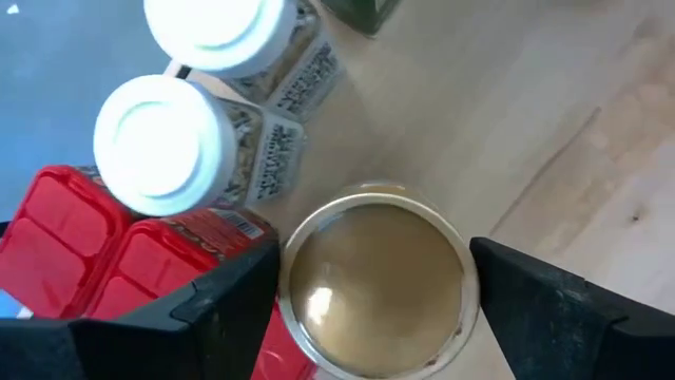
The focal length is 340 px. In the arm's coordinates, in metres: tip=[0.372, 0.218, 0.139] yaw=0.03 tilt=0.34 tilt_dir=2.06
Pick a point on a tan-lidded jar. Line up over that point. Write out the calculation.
Tan-lidded jar: pixel (375, 280)
Where the gripper would land: (371, 252)
Offset right in the picture: about 0.003 m
Offset up in the picture: about -0.004 m
Picture right, in the arm's axes = (cos(yaw), sin(yaw)) = (cos(0.03), sin(0.03)) = (1.000, 0.030)
Picture up, in the arm's axes = (-sin(yaw), cos(yaw)) = (-0.030, 1.000)
Move = offset right * picture right + offset up * picture up = 0.003 * (1.000, 0.030) + (-0.004) * (-0.030, 1.000) = (0.003, -0.004) m
Target = tip + move = (0.372, 0.218) + (0.003, -0.004) = (0.375, 0.214) m
Distance to move = sqrt(0.003^2 + (-0.004)^2) = 0.005 m
Lined up already (within 0.02 m)? 0.005 < 0.02, so yes
